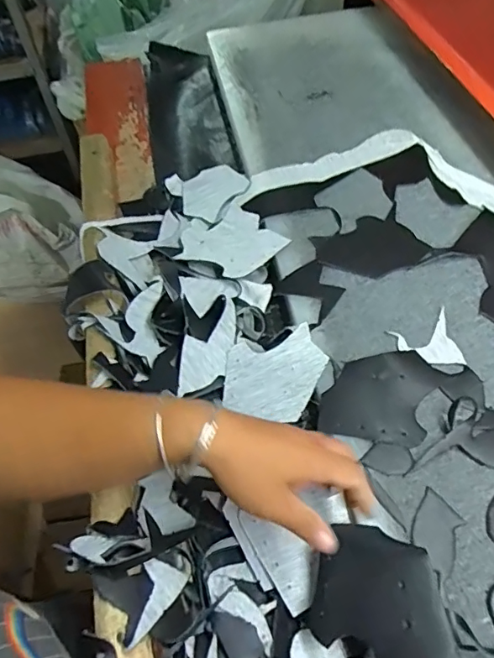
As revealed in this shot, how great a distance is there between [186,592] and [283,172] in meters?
0.546

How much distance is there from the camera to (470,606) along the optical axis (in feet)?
1.282

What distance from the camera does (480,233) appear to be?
0.605 metres

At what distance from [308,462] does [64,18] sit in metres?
1.505

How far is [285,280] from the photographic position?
599 millimetres

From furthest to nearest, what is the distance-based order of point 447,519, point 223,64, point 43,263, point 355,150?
point 43,263 → point 223,64 → point 355,150 → point 447,519

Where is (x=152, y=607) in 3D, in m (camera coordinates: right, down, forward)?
(-0.075, 0.220, 0.390)

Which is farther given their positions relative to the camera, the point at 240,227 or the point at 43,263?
the point at 43,263

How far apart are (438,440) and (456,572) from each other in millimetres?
113

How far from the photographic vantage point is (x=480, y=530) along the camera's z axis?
42.2 cm

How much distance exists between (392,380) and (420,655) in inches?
9.32

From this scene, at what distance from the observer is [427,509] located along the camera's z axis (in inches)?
17.10

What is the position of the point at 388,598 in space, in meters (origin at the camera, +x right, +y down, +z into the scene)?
(0.108, 0.206, 0.376)

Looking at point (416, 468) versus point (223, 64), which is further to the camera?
point (223, 64)

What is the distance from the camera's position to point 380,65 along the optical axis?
33.55 inches

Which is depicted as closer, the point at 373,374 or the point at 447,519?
the point at 447,519

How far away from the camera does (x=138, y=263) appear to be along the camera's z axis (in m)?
0.632

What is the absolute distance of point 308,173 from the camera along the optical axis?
2.298ft

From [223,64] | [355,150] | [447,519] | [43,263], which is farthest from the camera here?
[43,263]

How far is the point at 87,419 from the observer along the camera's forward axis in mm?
360

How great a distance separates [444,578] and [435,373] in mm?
195

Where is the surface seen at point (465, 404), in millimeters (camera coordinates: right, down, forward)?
(206, 72, 464)

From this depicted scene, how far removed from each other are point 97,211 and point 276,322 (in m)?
0.292
